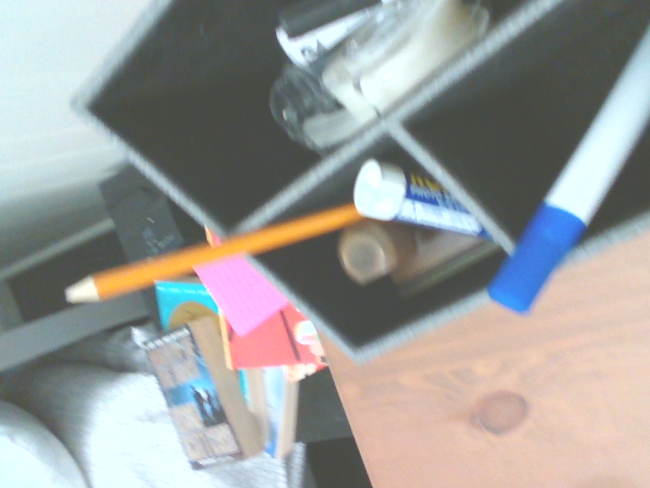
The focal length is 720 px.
Q: Can you estimate how far the orange pencil located at (x=218, y=250) is from the marker located at (x=612, y=153)? (Unit: mm)
A: The distance is about 125 millimeters.
Q: Can you tell how far the marker located at (x=612, y=153) is from the camera? (Unit: mm)
A: Somewhere near 207 millimeters.
Q: Could you estimate how much farther point (x=330, y=395) is from the camera than point (x=503, y=141)? (Unit: mm)
A: Estimated 532 millimeters.
Q: Which is the closer of the two, point (x=169, y=2) or point (x=170, y=313)?
A: Point (x=169, y=2), I think.
Q: Compute the depth of the orange pencil located at (x=218, y=250) in camera coordinates. (Unit: mm)
A: Maybe 240 millimeters.
